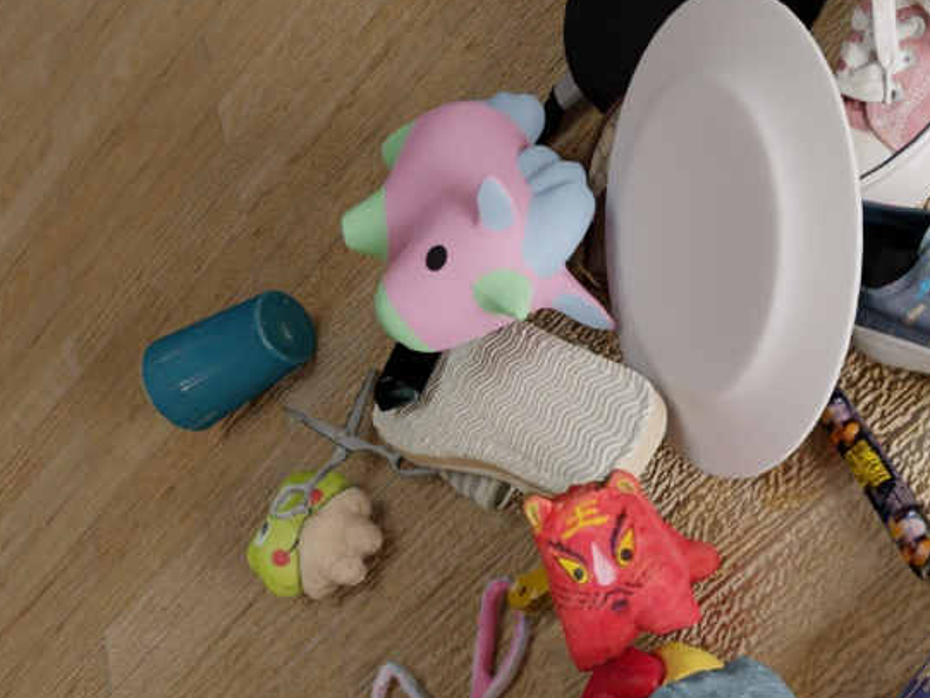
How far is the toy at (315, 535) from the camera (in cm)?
104.3
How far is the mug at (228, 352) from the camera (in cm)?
118.1
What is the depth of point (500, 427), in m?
0.899
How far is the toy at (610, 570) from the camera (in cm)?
80.3
